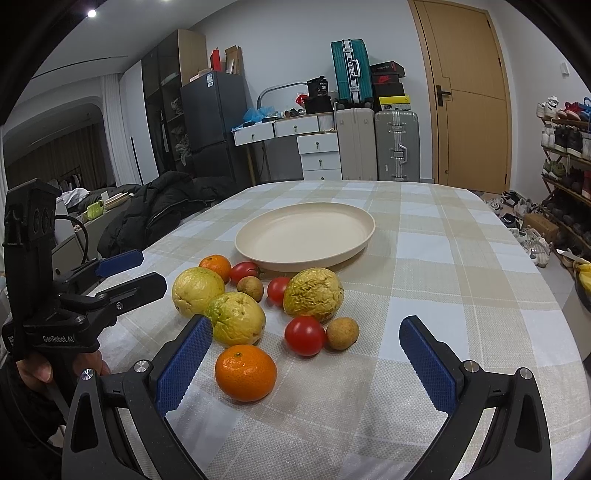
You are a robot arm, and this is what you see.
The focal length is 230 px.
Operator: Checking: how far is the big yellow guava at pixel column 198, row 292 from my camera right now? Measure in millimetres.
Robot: About 183 millimetres.
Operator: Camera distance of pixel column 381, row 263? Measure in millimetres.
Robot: Pixel column 381, row 263 sits about 269 millimetres away.
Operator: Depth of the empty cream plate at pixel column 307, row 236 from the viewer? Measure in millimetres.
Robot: Around 345 millimetres.
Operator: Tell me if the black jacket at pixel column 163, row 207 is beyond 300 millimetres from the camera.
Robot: yes
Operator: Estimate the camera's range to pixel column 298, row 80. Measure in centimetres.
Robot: It's 213.1 centimetres away.
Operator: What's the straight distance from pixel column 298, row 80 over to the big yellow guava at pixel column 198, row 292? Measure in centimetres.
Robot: ~289.5 centimetres
